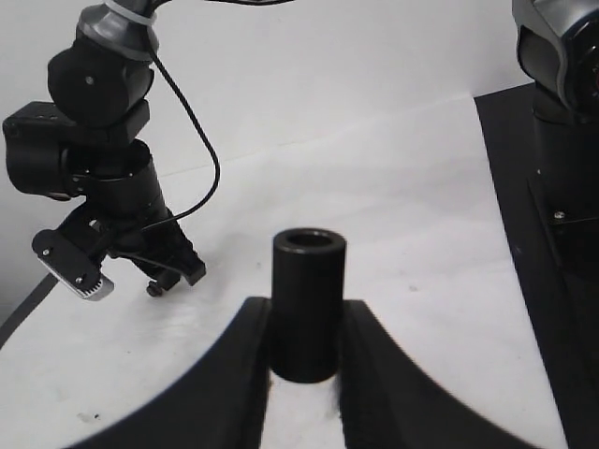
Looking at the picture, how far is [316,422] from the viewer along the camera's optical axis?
32.4 cm

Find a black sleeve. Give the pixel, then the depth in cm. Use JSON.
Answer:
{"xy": [310, 290], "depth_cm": 10.3}

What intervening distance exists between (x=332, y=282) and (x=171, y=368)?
0.37m

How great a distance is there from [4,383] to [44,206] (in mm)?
494

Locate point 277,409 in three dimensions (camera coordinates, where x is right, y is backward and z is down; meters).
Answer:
(-0.017, -0.345, 0.152)

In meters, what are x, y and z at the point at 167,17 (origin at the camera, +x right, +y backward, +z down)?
(-0.181, -0.631, -0.254)

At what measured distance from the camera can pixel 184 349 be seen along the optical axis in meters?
0.44

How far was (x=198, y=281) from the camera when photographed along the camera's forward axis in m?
0.52

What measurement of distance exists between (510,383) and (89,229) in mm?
346

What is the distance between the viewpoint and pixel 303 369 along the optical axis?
10.7 cm

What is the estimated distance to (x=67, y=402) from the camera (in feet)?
1.45

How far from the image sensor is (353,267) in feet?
1.44

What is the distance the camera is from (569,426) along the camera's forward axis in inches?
10.23

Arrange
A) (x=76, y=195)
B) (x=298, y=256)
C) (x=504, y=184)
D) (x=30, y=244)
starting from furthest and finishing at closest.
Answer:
(x=30, y=244)
(x=504, y=184)
(x=76, y=195)
(x=298, y=256)

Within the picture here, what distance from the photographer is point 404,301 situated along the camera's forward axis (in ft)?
1.25

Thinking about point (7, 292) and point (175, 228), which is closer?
point (175, 228)

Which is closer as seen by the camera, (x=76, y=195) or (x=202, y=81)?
(x=76, y=195)

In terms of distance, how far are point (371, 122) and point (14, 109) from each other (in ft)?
1.92
